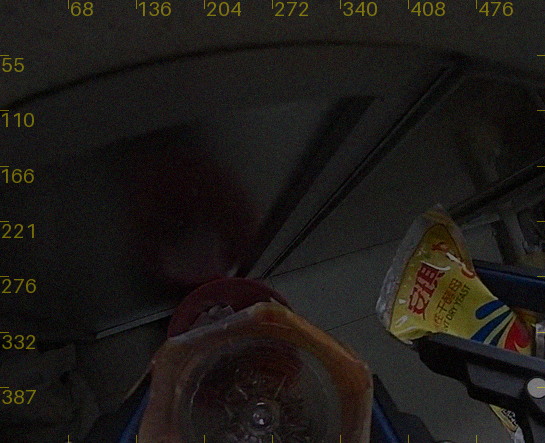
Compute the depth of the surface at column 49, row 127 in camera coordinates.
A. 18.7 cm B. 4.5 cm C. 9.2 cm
C
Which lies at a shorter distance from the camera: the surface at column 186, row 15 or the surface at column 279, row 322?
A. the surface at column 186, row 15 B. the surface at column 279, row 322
A
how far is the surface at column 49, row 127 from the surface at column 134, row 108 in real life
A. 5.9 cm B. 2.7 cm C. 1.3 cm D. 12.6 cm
B
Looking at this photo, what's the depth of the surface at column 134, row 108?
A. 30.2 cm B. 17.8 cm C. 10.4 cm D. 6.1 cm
C
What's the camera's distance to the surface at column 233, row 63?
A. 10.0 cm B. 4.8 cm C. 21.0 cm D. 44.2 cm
A
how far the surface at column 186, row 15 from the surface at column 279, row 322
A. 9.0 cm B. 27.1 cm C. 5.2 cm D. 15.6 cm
A
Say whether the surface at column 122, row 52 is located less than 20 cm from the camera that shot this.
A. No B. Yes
B
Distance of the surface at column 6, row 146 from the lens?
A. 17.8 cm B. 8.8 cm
B
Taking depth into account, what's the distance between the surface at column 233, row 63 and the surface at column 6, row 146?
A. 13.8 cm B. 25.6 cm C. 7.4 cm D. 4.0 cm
C
